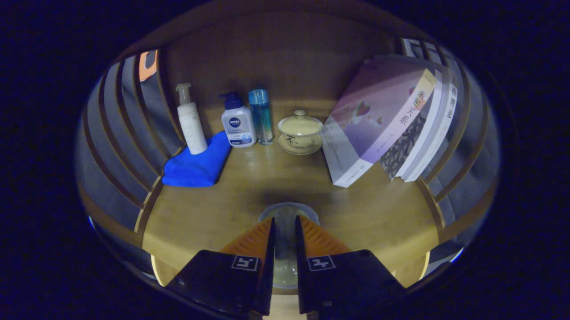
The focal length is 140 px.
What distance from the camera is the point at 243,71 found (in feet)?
0.670

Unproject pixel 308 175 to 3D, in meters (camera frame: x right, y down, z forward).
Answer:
(0.032, 0.025, 0.235)

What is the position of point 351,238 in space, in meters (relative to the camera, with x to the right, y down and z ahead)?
(0.080, 0.113, 0.145)

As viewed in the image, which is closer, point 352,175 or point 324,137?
point 352,175

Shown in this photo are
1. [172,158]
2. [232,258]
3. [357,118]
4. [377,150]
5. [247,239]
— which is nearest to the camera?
[232,258]

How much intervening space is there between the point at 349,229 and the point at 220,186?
212 mm

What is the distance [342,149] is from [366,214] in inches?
4.73

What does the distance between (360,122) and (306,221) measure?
0.549 feet

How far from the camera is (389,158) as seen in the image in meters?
0.219

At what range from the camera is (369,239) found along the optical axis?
0.138 meters

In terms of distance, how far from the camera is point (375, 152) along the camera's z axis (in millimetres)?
158

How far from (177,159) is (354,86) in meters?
0.389

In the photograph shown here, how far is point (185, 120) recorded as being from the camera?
0.218m

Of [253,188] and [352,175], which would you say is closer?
[352,175]

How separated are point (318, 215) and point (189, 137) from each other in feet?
0.967

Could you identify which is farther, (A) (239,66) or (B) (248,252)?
(A) (239,66)

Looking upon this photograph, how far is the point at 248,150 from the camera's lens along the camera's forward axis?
292mm

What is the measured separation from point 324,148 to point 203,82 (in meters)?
0.295

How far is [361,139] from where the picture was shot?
0.175 m

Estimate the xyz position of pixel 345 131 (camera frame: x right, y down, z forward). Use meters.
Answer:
(0.091, -0.056, 0.214)

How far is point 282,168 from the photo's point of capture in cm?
25.0

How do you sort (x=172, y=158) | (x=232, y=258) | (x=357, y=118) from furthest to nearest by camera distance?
(x=172, y=158) > (x=357, y=118) > (x=232, y=258)

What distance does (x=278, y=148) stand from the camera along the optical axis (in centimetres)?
29.3
